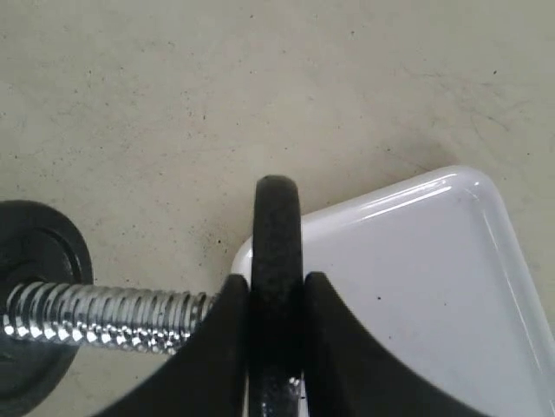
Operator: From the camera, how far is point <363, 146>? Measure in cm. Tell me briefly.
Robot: Roughly 30.5 cm from the viewpoint.
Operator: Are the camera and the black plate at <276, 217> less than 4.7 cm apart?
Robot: No
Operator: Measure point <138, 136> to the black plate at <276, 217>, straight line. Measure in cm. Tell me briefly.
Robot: Estimated: 20.7 cm.
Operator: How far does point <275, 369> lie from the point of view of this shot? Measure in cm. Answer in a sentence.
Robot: That's 9.2 cm.
